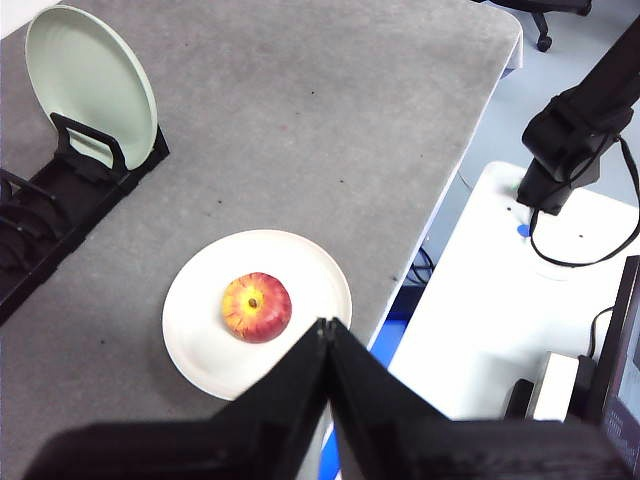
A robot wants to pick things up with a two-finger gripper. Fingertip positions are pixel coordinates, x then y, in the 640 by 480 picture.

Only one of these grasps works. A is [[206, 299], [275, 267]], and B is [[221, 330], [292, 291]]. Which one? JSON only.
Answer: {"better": "B", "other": "slips"}

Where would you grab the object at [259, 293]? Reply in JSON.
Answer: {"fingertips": [[218, 322], [298, 298]]}

